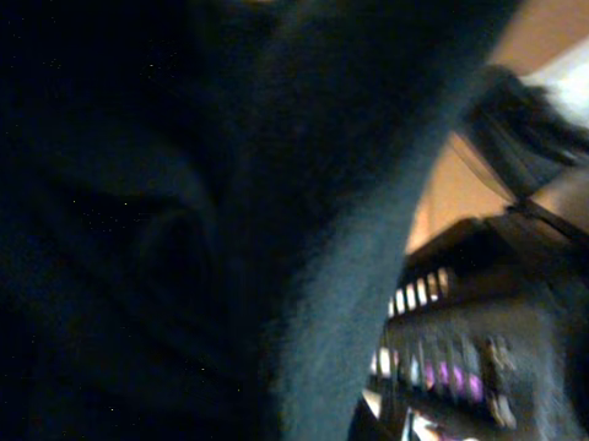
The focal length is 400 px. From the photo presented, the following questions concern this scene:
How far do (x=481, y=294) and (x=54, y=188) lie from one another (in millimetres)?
121

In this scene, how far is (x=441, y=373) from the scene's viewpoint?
132 millimetres

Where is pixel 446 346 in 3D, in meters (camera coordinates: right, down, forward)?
(0.050, 0.042, 0.131)

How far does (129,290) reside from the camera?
0.272 feet

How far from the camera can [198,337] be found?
0.081 meters

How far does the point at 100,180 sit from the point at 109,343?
34 millimetres

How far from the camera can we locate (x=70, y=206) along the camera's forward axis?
0.081m

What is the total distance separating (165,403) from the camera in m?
0.076

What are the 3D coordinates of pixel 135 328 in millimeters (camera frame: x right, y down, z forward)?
(-32, 22, 80)

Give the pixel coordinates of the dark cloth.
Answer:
(125, 221)

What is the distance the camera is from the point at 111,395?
7.5cm

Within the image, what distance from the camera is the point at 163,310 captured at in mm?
82

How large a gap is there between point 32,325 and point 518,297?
0.406 feet

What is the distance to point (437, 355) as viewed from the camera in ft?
0.435

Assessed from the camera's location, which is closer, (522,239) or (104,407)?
(104,407)

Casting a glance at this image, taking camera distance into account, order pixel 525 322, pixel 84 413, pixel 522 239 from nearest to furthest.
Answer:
pixel 84 413 → pixel 525 322 → pixel 522 239
